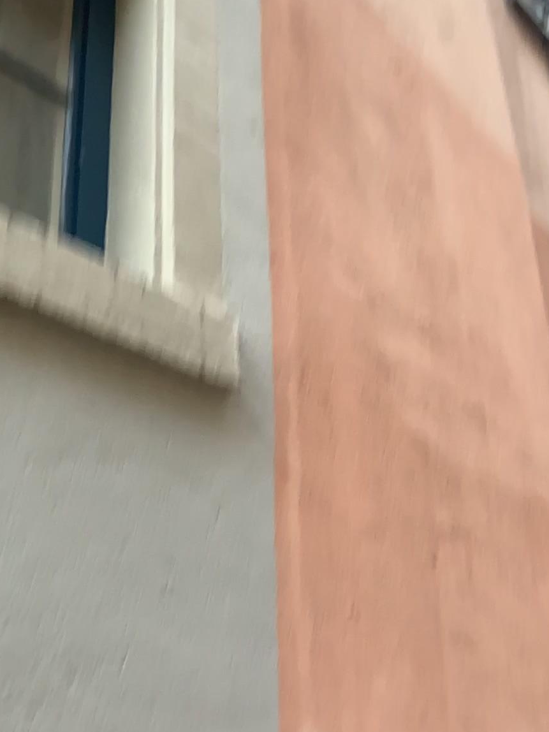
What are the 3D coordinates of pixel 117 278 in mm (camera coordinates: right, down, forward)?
(-267, -148, 1787)

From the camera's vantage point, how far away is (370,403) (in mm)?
2245

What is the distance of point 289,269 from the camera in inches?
86.0

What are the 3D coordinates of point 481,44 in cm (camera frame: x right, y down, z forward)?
(78, -120, 393)

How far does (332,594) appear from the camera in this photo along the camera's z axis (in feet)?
6.30

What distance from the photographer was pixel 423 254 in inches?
107

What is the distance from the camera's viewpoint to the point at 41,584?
147 centimetres

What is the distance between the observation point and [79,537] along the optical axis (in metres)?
1.54

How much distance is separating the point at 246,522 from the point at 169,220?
59cm

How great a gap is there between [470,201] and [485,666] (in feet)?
4.81

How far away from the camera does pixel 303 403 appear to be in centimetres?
205

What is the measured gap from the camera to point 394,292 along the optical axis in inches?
98.8

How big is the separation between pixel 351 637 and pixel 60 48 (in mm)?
1340

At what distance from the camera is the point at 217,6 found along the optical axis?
232cm

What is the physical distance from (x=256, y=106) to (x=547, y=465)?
1.34 metres

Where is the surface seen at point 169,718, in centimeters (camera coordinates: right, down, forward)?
(-16, 54, 155)

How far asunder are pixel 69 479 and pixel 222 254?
24.7 inches
